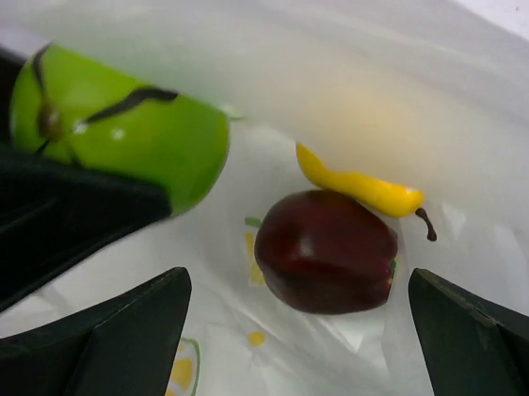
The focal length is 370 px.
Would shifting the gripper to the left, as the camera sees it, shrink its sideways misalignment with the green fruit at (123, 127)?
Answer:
Yes.
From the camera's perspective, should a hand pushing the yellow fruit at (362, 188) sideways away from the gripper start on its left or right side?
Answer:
Left.
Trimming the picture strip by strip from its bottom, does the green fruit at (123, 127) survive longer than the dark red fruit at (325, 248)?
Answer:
Yes.
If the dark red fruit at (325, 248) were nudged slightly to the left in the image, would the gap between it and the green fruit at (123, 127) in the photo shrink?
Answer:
Yes.
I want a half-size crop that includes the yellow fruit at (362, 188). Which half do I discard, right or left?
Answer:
Left.
